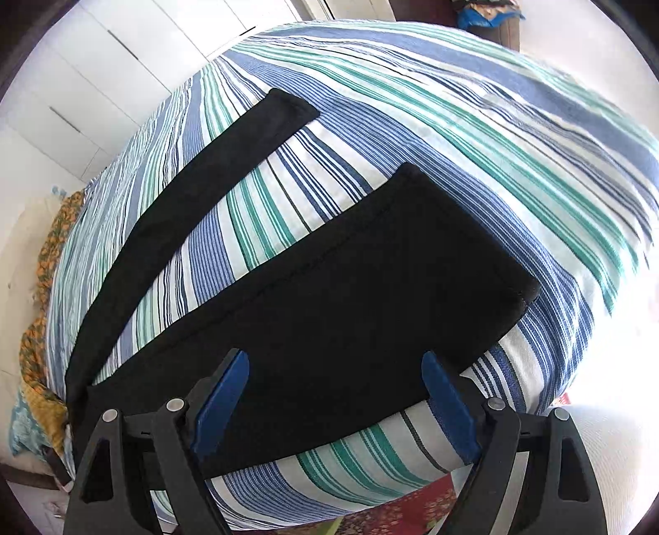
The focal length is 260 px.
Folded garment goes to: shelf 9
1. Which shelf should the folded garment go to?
Shelf 9
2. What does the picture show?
A black garment lies on a striped bed-like surface, with two black gripper arms with blue pads in front of it.
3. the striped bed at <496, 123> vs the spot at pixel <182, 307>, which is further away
The spot at pixel <182, 307>
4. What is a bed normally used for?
Sleeping or resting
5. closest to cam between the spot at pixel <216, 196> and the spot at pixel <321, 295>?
The spot at pixel <321, 295>
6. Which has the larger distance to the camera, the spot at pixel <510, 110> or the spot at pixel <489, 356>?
The spot at pixel <510, 110>
